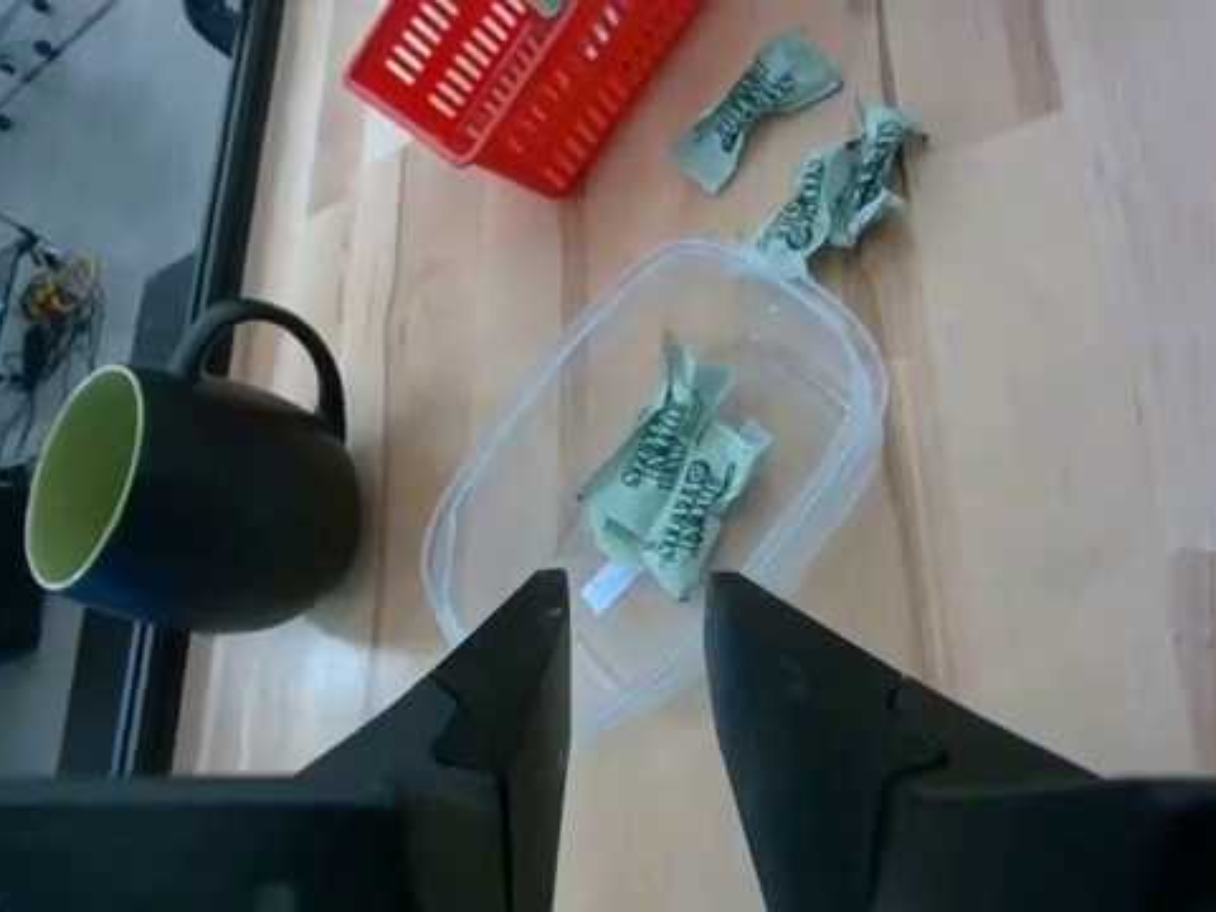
Suppose the image is cut in two down the middle and only the right piece is saved. Is the mug in the saved piece?
No.
If a marble started at the mug and rolled straight toward the right edge of the photo, would it cross the photo's centre line?
Yes.
